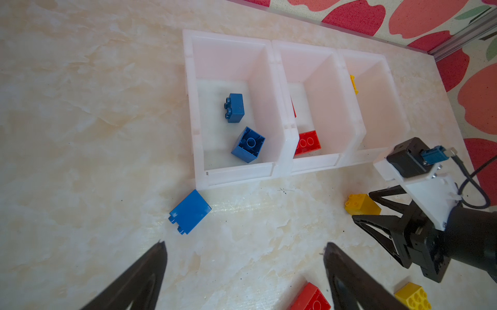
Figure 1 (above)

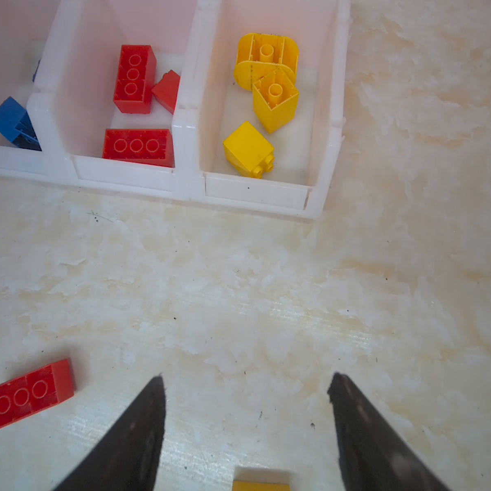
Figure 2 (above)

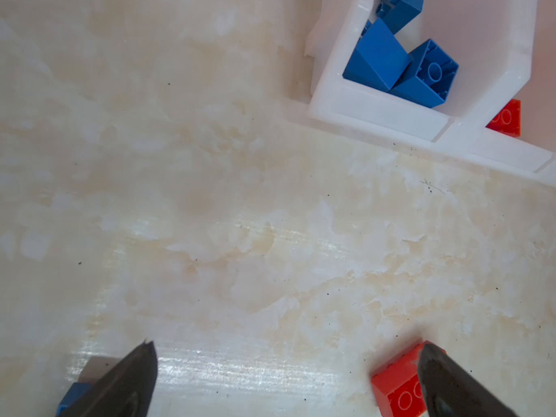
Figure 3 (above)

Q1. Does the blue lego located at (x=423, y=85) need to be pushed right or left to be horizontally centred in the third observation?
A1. left

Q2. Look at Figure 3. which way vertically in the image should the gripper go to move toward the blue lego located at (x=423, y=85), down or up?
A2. up

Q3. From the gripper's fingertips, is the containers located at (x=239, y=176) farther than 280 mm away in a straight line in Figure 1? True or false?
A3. false

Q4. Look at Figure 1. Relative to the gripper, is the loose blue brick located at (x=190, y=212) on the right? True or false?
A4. false

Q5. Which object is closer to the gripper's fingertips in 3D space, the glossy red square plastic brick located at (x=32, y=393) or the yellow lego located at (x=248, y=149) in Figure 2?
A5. the yellow lego

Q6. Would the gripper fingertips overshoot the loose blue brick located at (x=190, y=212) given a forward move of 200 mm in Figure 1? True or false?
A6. true

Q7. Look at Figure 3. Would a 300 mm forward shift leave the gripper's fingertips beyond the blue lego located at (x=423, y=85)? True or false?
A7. true

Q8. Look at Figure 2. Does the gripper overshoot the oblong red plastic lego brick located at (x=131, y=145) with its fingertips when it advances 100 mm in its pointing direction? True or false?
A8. false

